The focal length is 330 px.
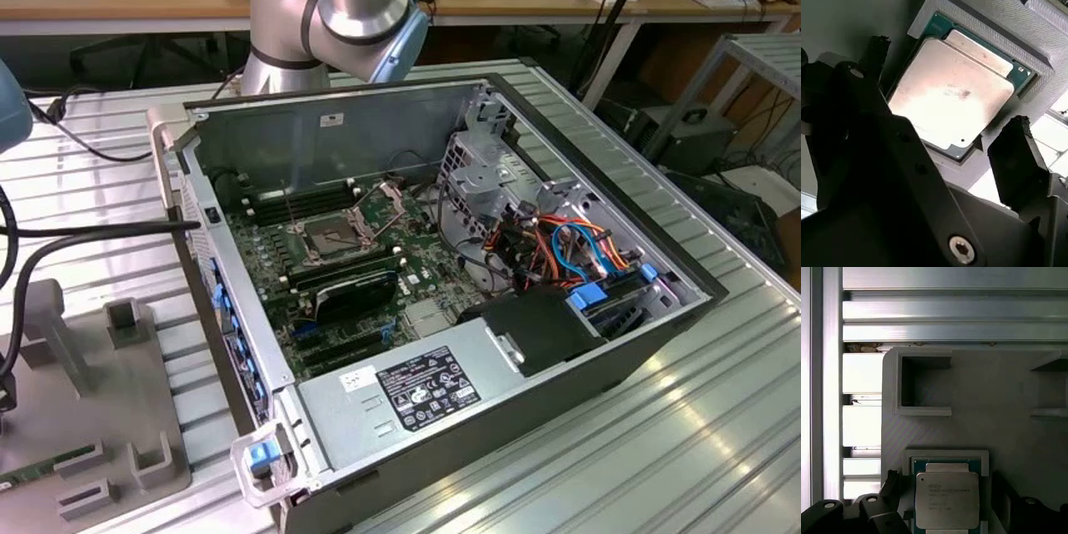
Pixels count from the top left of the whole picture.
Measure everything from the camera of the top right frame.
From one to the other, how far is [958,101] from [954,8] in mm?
36

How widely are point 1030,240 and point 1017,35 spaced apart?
0.269 feet

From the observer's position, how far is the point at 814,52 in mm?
141

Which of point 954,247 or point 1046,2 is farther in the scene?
point 1046,2

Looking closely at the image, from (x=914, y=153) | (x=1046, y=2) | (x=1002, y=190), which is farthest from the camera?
(x=1002, y=190)

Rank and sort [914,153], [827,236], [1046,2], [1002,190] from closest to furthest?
[827,236], [914,153], [1046,2], [1002,190]

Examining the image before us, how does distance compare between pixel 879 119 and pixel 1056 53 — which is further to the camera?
pixel 1056 53

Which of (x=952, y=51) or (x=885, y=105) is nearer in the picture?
(x=885, y=105)

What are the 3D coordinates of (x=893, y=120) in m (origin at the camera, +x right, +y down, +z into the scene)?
(-0.012, -0.004, 0.095)

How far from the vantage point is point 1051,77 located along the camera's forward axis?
13.3cm

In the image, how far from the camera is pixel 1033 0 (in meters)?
0.106

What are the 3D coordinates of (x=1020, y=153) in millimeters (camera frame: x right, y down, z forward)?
(35, 8, 137)

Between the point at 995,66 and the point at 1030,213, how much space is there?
5.7cm

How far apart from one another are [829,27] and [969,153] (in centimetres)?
8.2

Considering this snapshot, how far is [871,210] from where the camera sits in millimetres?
75

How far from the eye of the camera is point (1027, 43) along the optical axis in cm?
13.8

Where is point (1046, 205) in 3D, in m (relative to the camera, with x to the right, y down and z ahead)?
(0.036, 0.024, 0.108)

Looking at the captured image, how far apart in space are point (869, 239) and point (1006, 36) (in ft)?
0.308

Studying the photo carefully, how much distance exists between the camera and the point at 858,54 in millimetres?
142

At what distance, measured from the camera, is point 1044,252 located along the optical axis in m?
0.091

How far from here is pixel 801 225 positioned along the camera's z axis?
64 millimetres

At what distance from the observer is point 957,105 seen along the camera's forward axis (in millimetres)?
140

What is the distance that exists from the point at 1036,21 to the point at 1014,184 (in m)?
0.065
